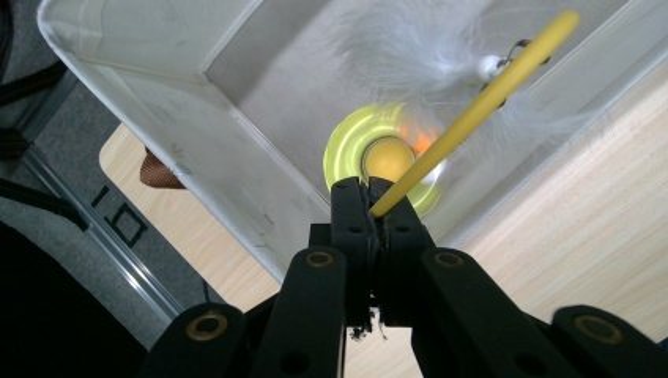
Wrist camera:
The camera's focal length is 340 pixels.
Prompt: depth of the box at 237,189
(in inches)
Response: 9.9 in.

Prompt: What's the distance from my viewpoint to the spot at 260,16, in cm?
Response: 37.7 cm.

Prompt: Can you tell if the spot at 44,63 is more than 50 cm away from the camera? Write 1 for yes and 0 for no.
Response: 1

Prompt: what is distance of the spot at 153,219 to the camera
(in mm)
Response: 445 mm.

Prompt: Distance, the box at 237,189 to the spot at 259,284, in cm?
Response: 21.8 cm.

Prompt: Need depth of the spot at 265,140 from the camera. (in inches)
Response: 15.6 in.

